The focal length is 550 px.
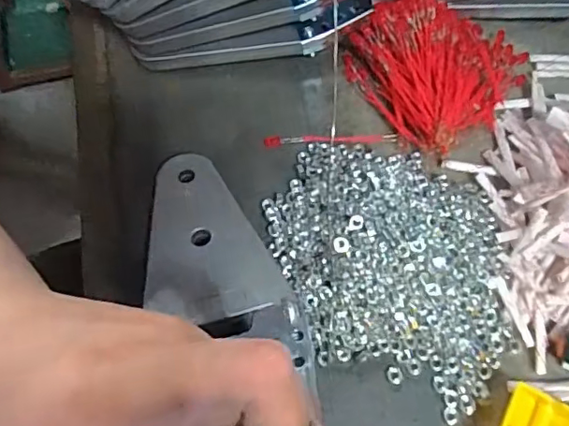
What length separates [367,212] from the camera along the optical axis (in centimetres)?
26.9

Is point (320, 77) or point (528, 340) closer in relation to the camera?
point (528, 340)

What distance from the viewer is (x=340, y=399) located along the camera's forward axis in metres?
0.253

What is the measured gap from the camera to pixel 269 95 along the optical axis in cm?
32.1

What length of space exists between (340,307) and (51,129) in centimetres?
113.0

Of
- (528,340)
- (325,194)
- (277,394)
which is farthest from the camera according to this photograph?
(325,194)

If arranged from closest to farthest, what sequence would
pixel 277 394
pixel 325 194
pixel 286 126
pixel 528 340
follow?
pixel 277 394, pixel 528 340, pixel 325 194, pixel 286 126

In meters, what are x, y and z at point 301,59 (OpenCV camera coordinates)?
(0.011, -0.093, 0.323)

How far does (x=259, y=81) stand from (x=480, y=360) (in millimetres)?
195

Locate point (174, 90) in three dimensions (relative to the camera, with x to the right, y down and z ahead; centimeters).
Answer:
(-6.5, -7.3, 32.5)

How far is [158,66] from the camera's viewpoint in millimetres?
320

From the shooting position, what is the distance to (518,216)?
10.54 inches

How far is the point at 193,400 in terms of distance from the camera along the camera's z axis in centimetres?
13.8

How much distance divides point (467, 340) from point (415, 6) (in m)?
0.179

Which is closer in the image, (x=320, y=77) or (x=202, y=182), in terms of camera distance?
(x=202, y=182)

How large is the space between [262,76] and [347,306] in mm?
150

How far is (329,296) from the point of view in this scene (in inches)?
10.17

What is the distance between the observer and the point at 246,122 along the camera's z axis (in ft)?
1.027

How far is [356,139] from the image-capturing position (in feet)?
0.985

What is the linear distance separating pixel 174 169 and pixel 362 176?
0.318 feet

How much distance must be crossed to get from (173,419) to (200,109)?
21.1 cm

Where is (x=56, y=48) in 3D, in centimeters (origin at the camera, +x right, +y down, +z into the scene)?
(-55.8, -40.8, 136.2)

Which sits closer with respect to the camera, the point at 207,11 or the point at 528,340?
the point at 528,340
